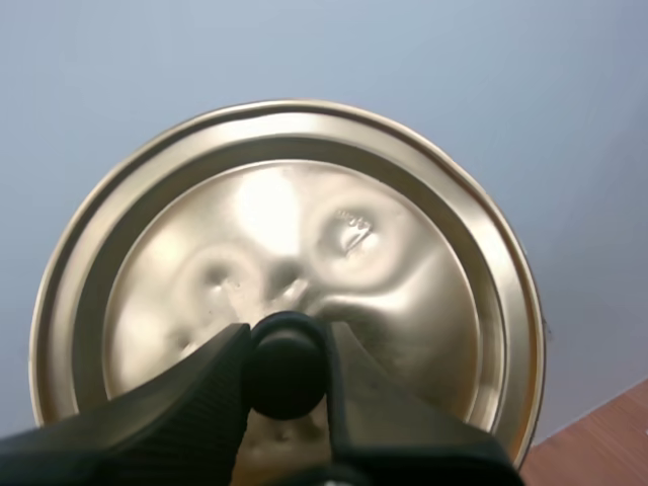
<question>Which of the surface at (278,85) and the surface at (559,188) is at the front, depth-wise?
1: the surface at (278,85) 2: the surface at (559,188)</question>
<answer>1</answer>
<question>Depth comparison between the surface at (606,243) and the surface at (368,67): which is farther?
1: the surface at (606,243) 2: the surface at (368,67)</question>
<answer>1</answer>
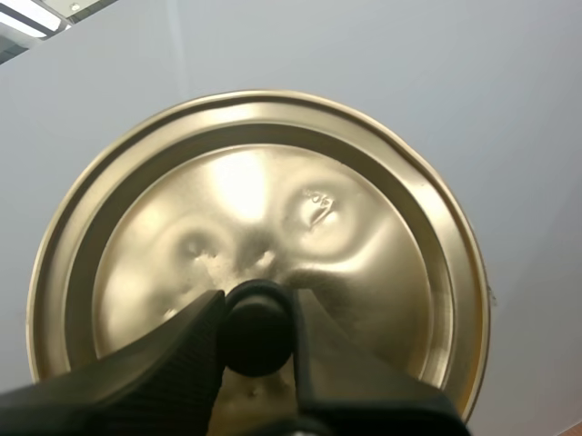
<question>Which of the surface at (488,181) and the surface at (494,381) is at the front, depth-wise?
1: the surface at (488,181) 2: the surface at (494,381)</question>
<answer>1</answer>
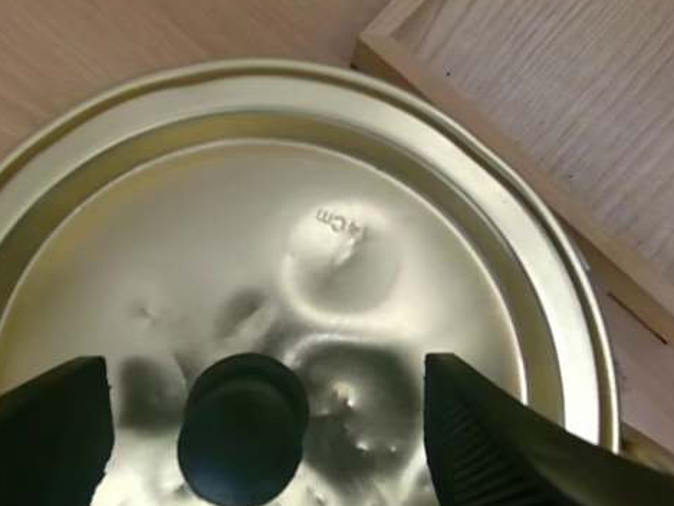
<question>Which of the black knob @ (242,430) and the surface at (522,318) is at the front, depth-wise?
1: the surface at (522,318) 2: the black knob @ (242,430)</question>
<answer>2</answer>
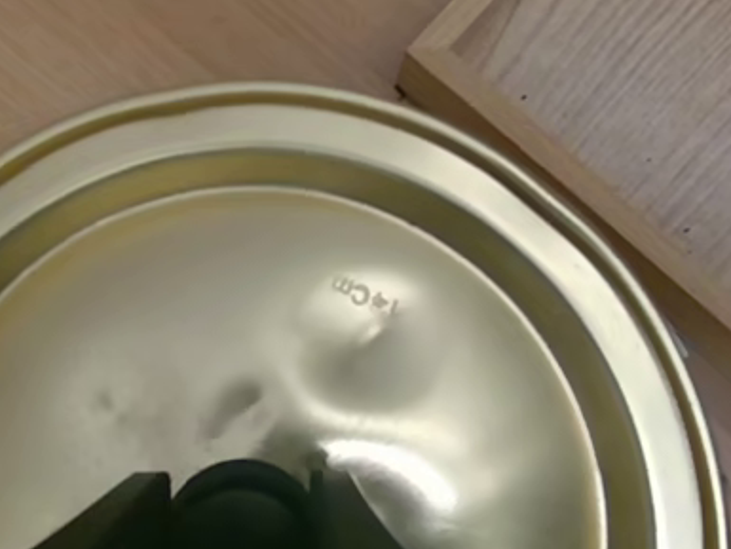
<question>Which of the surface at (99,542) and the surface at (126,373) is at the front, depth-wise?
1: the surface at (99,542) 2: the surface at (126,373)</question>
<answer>1</answer>
